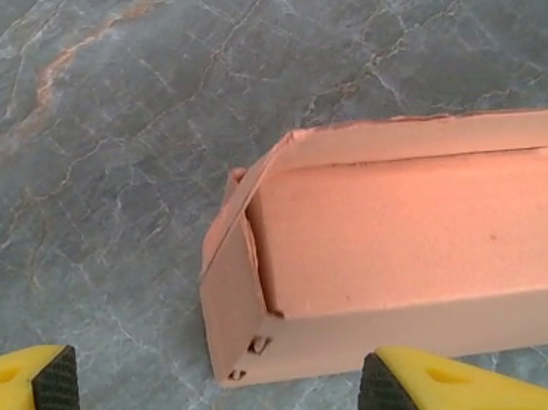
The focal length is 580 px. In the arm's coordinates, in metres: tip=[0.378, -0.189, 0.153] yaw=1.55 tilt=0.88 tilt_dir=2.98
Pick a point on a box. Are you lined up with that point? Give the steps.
Box: at (498, 230)
Where the gripper would land if lowered straight down: (164, 395)
Error right in the image: about 0.077 m
Error up in the image: about 0.037 m
Image right, in the arm's axes = (cos(yaw), sin(yaw)) = (cos(1.55), sin(1.55)) = (0.021, 1.000)
Image up, in the arm's axes = (-sin(yaw), cos(yaw)) = (-1.000, 0.021)
Move = error right * image right + error up * image up = 0.077 * (0.021, 1.000) + 0.037 * (-1.000, 0.021) = (-0.035, 0.078) m
Target = tip + move = (0.378, -0.189) + (-0.035, 0.078) = (0.343, -0.111) m
Distance to move = sqrt((-0.035)^2 + 0.078^2) = 0.085 m
Lined up (within 0.02 m)? 0.085 >= 0.02, so no
